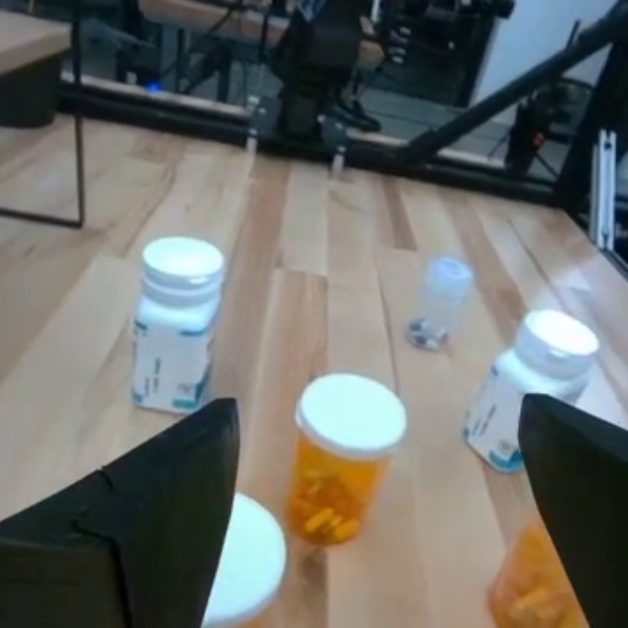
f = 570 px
side offset from the gripper to the bottles near column 344, row 454 ... left 0.004 meters
the bottles near column 344, row 454 height off gripper centerline, wrist view ... down 0.067 meters
the bottles near column 344, row 454 along-axis offset from fingertips ... 0.093 meters
